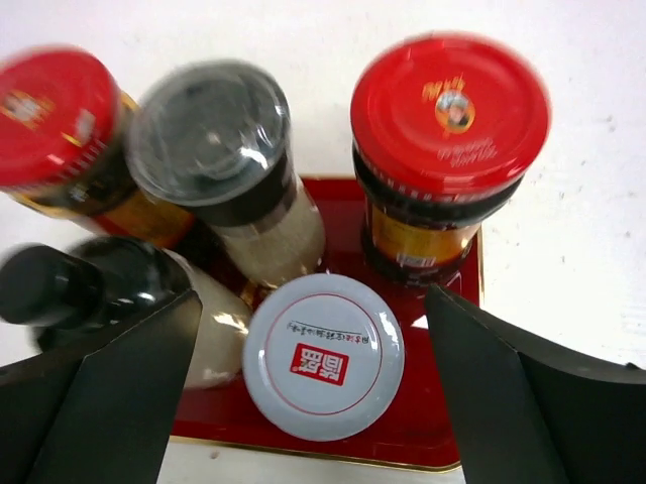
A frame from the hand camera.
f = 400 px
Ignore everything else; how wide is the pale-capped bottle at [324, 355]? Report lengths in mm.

61 millimeters

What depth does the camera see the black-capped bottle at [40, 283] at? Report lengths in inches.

4.6 inches

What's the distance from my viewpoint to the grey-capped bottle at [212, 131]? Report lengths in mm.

142 millimeters

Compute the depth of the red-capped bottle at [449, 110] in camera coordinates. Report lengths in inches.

5.2 inches

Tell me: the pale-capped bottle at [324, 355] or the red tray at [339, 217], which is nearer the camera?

the pale-capped bottle

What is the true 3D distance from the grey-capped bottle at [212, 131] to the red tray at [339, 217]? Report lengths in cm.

14.0 centimeters

